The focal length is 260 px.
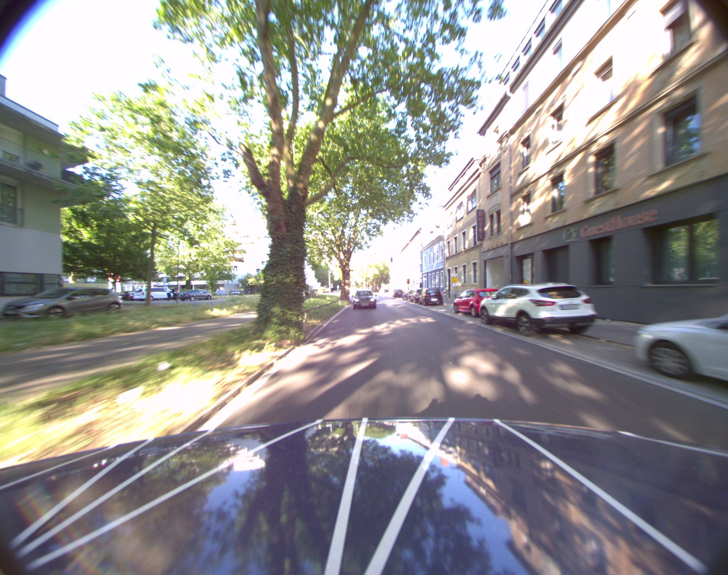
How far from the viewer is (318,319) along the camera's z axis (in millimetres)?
12553

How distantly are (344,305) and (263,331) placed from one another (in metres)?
15.5

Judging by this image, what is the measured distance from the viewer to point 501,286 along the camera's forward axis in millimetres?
20513

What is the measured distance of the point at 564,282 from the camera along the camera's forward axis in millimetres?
12668

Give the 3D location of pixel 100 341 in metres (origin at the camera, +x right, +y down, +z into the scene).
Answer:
(-7.03, 1.36, 6.79)

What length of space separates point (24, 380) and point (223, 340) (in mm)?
3107

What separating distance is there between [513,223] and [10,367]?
20.9 metres

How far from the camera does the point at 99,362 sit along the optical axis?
5119mm

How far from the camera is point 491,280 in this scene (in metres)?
20.5

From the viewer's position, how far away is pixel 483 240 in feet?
66.4

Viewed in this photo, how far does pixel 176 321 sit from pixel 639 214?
56.4 feet

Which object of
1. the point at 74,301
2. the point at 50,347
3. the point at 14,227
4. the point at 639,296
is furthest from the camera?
the point at 14,227

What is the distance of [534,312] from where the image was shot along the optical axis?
293 inches

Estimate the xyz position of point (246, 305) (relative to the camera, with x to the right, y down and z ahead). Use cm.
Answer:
(-866, 106, 1856)

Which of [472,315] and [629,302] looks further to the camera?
[472,315]

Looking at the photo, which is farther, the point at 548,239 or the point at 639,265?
the point at 548,239

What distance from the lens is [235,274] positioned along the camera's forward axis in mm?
68660

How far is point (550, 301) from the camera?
7321 mm

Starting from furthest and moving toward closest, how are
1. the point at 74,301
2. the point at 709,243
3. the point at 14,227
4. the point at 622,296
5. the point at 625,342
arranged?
the point at 14,227 > the point at 74,301 > the point at 622,296 > the point at 709,243 > the point at 625,342

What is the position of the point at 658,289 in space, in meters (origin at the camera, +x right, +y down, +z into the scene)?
(9.49, -0.01, 8.29)

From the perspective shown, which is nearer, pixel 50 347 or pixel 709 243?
pixel 50 347

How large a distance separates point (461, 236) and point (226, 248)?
40480 millimetres

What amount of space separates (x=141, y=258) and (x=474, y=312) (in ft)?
88.3
